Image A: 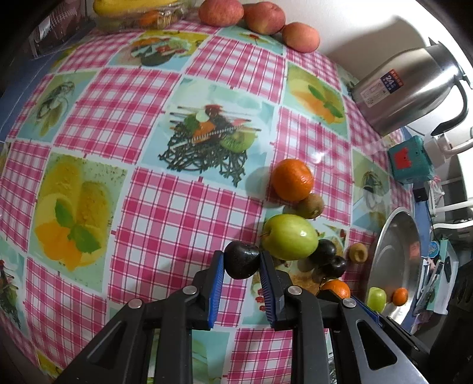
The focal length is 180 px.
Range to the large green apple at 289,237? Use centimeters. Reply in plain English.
The photo places the large green apple at 289,237 at a depth of 13.4 centimeters.
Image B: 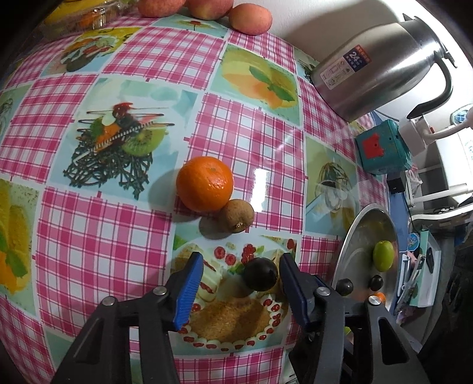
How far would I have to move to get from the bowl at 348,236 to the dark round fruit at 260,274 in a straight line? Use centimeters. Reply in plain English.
The distance of the bowl at 348,236 from the dark round fruit at 260,274 is about 10.3 centimeters.
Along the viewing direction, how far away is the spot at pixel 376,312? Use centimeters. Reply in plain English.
The camera depth at the spot at pixel 376,312 is 5.3 centimeters.
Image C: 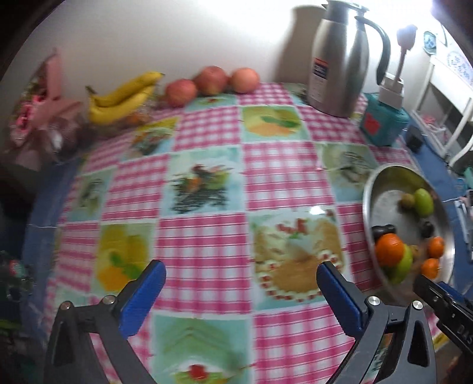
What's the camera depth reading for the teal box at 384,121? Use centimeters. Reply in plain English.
From the viewpoint of this photo, the teal box at 384,121 is 21.9 centimeters away.
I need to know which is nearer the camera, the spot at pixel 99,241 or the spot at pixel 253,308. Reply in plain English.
The spot at pixel 99,241 and the spot at pixel 253,308 differ in depth, and the closer of them is the spot at pixel 253,308.
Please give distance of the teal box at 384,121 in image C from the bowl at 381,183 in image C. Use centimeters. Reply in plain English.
Straight-line distance, the teal box at 384,121 in image C to the bowl at 381,183 in image C: 12.3 centimeters.
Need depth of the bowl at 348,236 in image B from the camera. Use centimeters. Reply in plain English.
The bowl at 348,236 in image B is at a depth of 15.8 centimeters.
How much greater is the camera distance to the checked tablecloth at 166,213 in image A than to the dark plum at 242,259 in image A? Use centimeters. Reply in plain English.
Measured from the camera, the checked tablecloth at 166,213 in image A sits behind the dark plum at 242,259 in image A by 2.8 centimeters.
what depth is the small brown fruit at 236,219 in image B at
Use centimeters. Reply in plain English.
The estimated depth of the small brown fruit at 236,219 in image B from the camera is 12.2 centimeters.
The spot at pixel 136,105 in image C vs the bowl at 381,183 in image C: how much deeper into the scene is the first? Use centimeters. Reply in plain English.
The depth gap between the bowl at 381,183 in image C and the farther spot at pixel 136,105 in image C is 9.1 centimeters.
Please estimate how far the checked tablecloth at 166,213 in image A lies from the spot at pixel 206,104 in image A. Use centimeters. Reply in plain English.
The Euclidean distance from the checked tablecloth at 166,213 in image A to the spot at pixel 206,104 in image A measures 11.9 centimeters.
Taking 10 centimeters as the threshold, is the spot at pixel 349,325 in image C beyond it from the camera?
no
